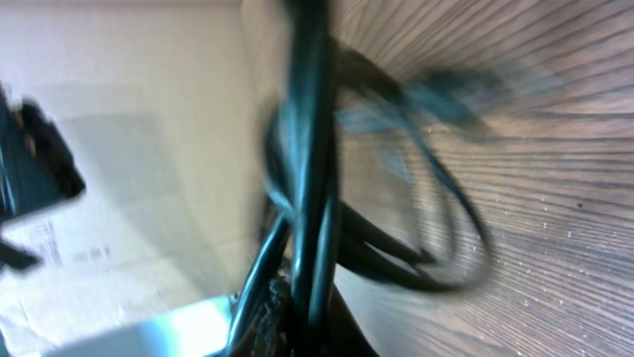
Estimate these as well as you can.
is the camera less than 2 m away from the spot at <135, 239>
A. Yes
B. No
A.
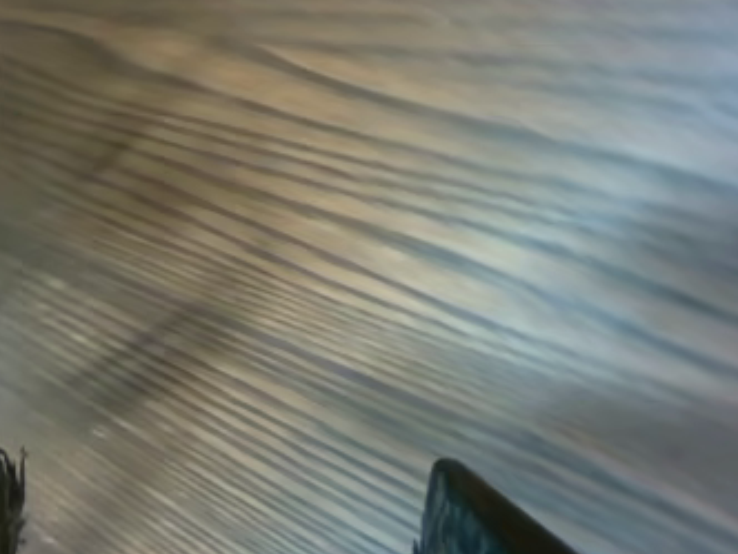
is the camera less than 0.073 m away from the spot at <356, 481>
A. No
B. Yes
A.
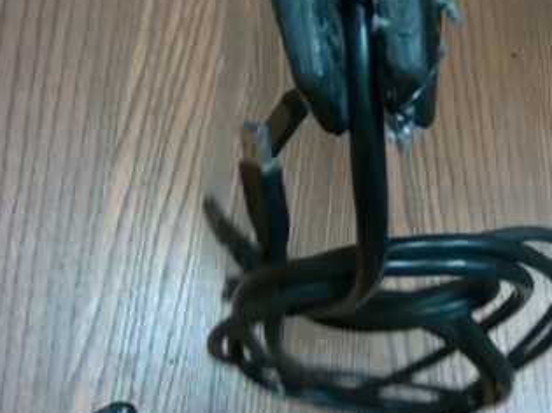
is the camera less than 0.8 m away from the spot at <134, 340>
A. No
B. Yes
B.
